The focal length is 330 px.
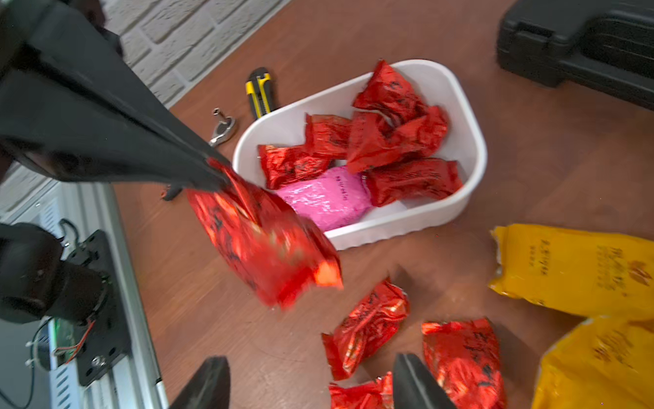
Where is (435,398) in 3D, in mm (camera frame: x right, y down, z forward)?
(24, 40, 77)

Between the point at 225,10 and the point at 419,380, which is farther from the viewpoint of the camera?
the point at 225,10

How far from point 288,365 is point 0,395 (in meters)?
0.422

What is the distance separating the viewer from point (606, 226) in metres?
0.280

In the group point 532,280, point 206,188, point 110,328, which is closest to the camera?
point 206,188

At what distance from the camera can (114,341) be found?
1.300 feet

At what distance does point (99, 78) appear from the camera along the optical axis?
126 millimetres

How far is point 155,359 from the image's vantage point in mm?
383

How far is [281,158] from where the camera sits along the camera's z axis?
38.5 cm

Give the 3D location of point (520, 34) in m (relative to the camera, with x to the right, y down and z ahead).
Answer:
(0.186, -0.154, 0.320)

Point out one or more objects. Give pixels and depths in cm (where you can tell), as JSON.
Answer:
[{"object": "storage box", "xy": [472, 173]}, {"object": "yellow-and-black utility knife", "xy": [260, 95], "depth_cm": 48.8}]

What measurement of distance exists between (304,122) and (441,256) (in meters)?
0.205

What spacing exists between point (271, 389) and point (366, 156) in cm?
22.6

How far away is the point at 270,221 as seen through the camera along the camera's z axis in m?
0.145

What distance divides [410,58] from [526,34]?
14.1 cm

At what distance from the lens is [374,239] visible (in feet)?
1.071

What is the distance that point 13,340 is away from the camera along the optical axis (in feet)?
1.526
